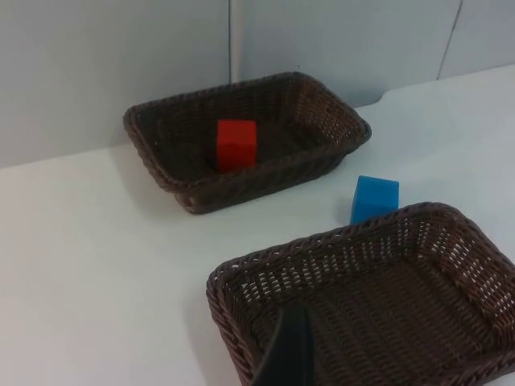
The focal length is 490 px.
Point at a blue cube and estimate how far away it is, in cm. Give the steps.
Position in the image: (376, 196)
Opposite edges: (353, 199), (397, 206)
Apparent size = √((397 − 353)² + (206 − 199)²) = 45 px
Actual size ≈ 5.1 cm
Depth = focal length × actual size / apparent size = 490 × 5.1 / 45 = 55.5 cm
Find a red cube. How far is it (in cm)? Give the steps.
Position in the image: (236, 144)
Opposite edges: (217, 146), (256, 146)
Apparent size = 256 − 217 = 39 px
Actual size ≈ 4.8 cm
Depth = focal length × actual size / apparent size = 490 × 4.8 / 39 = 60.3 cm
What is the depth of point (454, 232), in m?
0.532
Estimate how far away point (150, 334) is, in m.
0.487
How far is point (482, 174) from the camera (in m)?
0.698
